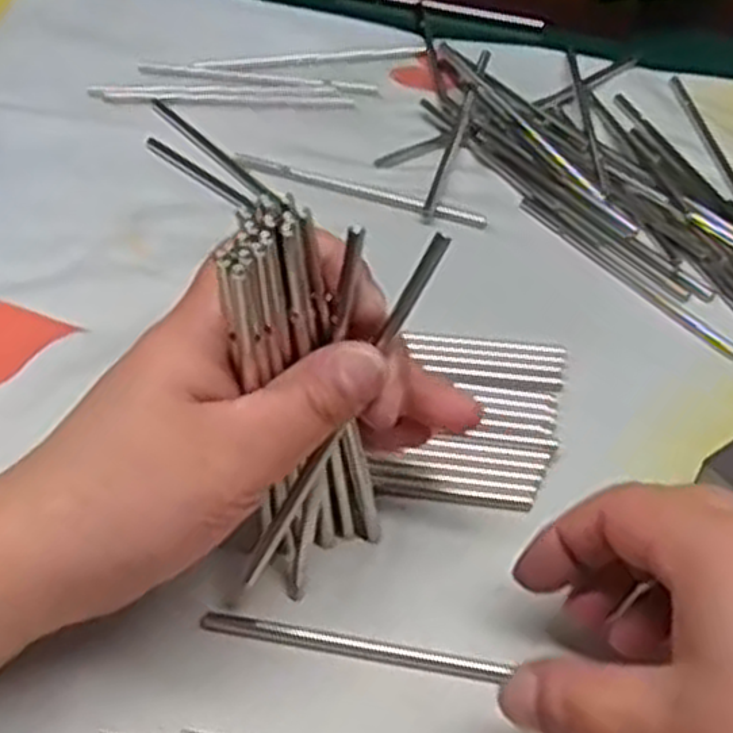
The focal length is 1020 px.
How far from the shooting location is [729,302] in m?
0.416

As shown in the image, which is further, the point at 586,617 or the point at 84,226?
the point at 84,226

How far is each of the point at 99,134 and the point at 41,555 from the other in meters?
0.277

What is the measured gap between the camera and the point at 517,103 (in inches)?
19.67

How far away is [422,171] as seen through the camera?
471 mm

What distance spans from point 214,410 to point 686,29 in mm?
392

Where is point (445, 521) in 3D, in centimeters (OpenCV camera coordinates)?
(2.7, 5.3, 34.7)

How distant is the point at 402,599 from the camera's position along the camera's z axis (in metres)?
0.325

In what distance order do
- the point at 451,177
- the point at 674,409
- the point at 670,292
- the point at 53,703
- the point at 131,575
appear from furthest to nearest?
1. the point at 451,177
2. the point at 670,292
3. the point at 674,409
4. the point at 53,703
5. the point at 131,575

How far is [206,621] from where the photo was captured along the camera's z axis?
0.316 meters

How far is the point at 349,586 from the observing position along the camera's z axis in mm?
329

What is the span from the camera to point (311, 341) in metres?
0.287

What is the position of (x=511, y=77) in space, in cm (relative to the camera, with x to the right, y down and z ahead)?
(7.3, -14.4, 51.1)

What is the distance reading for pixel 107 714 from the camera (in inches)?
11.52

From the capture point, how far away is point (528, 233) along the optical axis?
443mm

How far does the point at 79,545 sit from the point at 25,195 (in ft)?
0.784

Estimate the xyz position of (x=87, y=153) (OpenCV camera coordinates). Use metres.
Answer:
(-0.126, -0.096, 0.474)

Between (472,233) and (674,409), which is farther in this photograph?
(472,233)

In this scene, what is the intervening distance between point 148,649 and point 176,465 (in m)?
0.079

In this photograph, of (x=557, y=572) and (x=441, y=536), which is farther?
(x=441, y=536)

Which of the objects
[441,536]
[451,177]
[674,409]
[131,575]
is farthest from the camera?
[451,177]

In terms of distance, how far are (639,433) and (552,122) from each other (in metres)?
0.187

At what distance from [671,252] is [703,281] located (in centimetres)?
2.1
